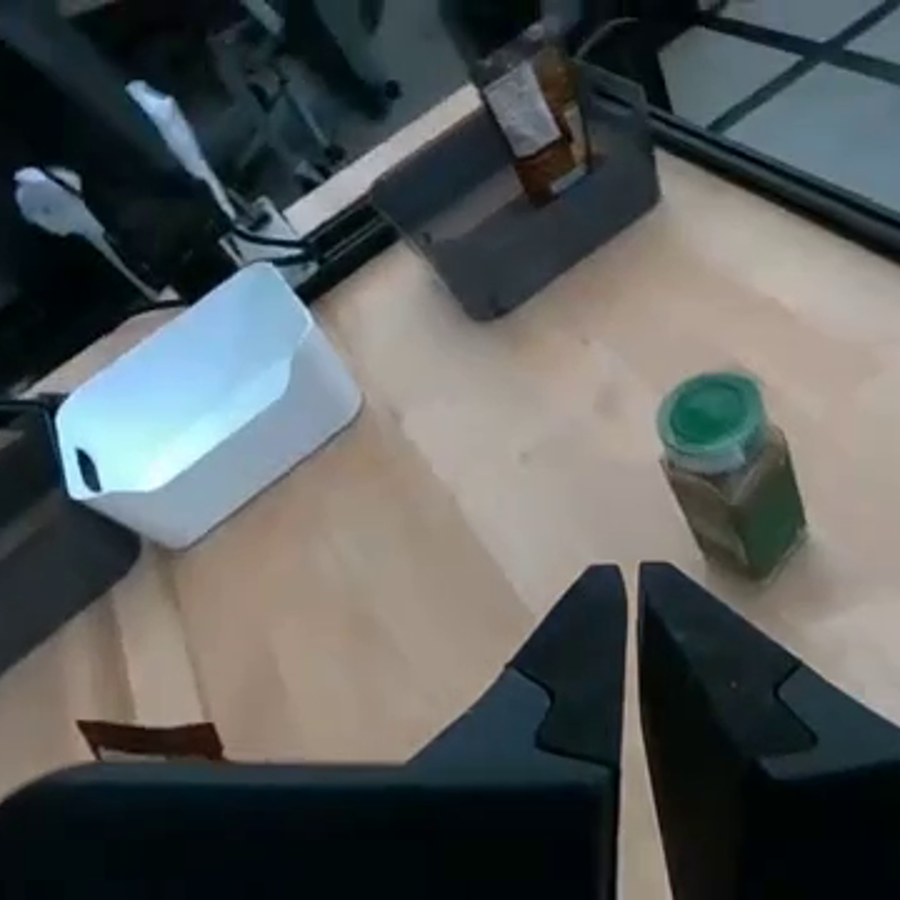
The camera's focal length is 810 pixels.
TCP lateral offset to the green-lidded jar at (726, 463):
Right by 2 inches
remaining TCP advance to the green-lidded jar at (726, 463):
8 inches
